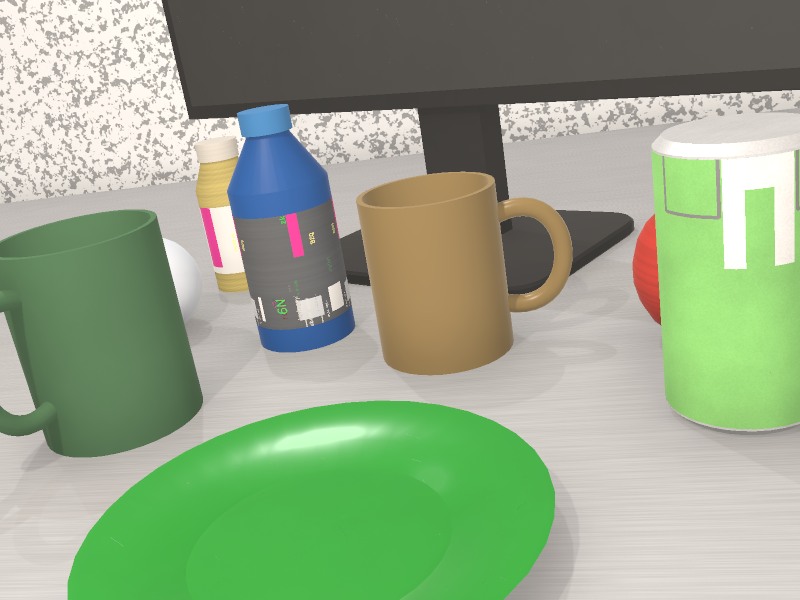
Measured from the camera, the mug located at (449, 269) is 441 millimetres away.
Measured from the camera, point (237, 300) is 635 millimetres away.
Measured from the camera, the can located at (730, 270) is 334 millimetres away.
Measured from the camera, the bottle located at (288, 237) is 498 millimetres away.
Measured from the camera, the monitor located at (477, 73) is 592 millimetres away.
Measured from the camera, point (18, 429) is 411 millimetres away.
